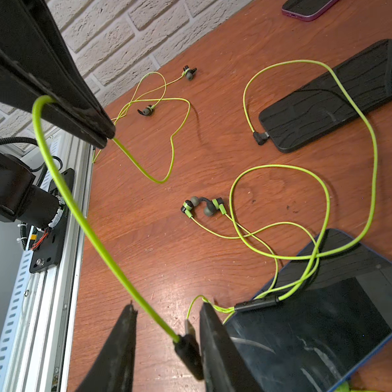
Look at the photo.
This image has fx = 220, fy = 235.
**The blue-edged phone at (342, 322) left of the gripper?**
nope

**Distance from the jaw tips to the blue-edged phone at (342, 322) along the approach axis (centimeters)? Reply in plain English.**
The remaining forward travel before the fingers are even with the blue-edged phone at (342, 322) is 3.9 cm.

